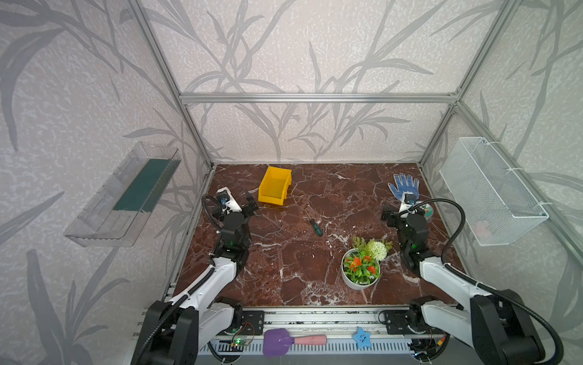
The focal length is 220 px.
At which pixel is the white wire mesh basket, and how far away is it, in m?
(495, 213), 0.784 m
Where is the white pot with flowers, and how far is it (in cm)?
(360, 265), 68.9 cm
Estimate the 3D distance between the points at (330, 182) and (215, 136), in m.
0.632
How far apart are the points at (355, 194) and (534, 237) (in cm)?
63.2
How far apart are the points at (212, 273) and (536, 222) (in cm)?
87.6
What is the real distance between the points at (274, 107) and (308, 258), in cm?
67.8
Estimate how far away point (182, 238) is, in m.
1.007
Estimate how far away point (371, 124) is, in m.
1.100
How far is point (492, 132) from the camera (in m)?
0.822
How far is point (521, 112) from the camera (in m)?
0.712
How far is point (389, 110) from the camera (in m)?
1.045
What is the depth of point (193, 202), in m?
1.125
